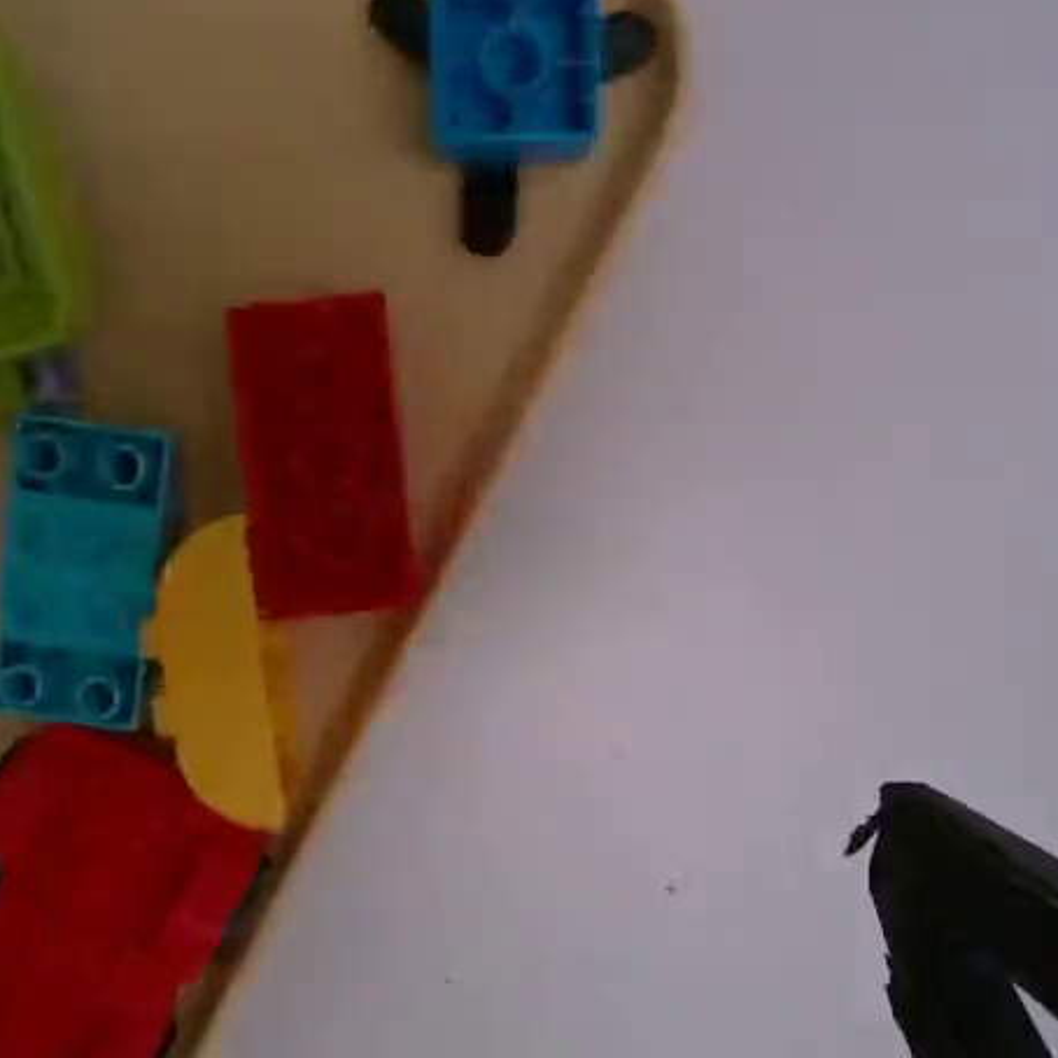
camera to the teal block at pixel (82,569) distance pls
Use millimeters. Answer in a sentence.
It's about 188 millimetres away.
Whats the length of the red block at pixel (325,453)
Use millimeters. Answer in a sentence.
That's around 64 millimetres.
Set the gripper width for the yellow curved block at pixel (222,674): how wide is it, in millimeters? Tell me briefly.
Close to 22 millimetres.
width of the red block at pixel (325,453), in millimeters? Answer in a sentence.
My estimate is 33 millimetres.
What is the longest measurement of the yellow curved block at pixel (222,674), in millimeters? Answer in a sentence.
It's about 60 millimetres long.
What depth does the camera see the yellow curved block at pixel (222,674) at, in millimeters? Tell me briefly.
182 millimetres, roughly.
